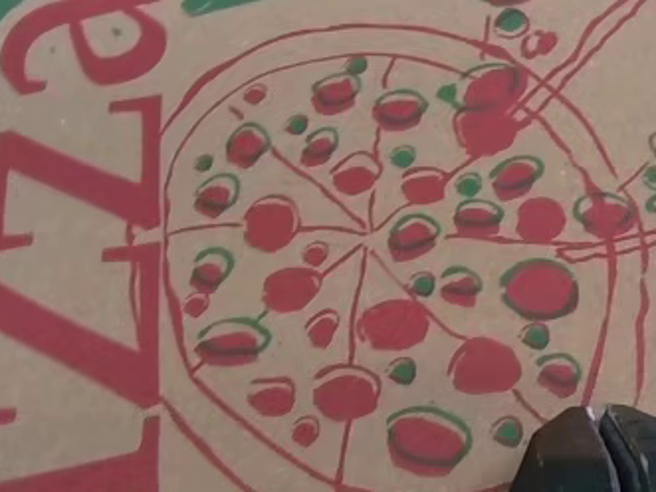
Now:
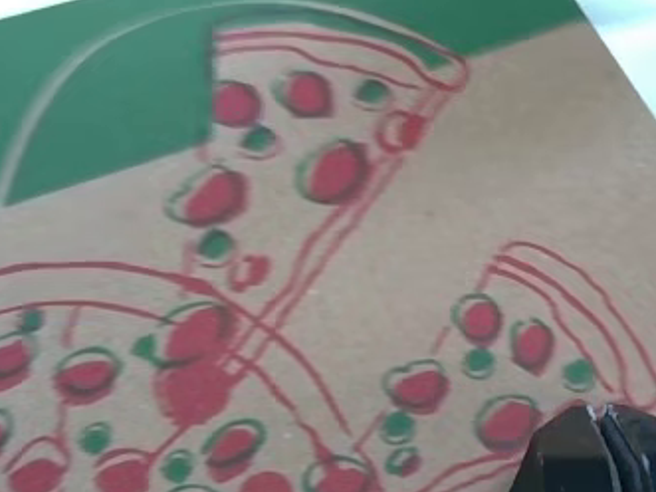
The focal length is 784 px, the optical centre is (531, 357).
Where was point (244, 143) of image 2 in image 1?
out of view
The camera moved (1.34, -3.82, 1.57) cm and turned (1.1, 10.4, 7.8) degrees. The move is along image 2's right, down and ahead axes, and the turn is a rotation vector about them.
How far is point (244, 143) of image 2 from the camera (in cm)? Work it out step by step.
In image 1: out of view, so can't triangulate
Depth ≈ 12.7 cm
